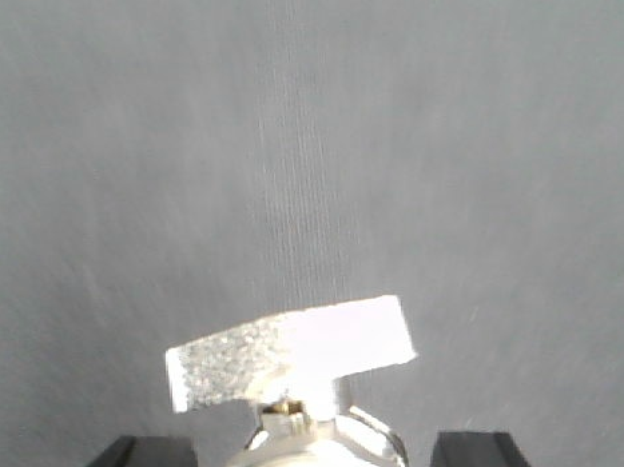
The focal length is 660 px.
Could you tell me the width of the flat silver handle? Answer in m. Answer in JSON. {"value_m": 0.014}
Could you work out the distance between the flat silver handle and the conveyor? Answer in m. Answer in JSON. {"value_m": 0.249}
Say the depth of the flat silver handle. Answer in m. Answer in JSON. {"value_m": 0.105}
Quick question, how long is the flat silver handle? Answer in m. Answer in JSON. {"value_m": 0.042}
